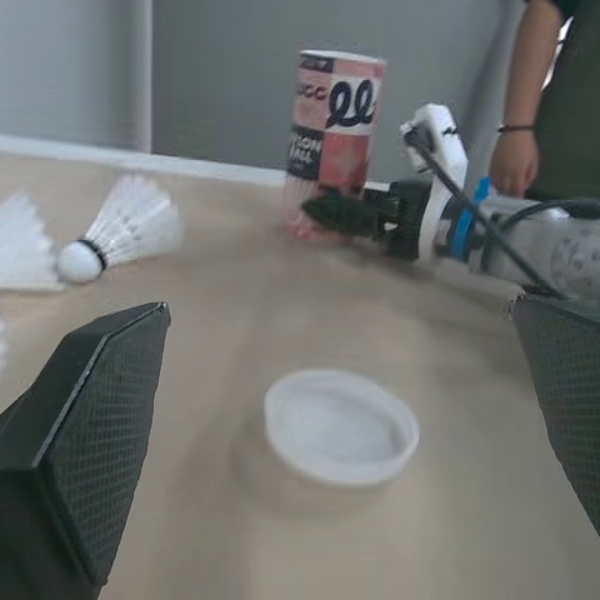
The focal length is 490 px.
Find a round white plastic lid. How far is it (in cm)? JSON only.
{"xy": [338, 428], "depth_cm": 22.2}
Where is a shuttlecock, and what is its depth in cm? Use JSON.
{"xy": [138, 225], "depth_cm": 32.2}
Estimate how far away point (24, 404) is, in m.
0.061
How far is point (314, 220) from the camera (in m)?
0.414
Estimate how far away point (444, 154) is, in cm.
36.0
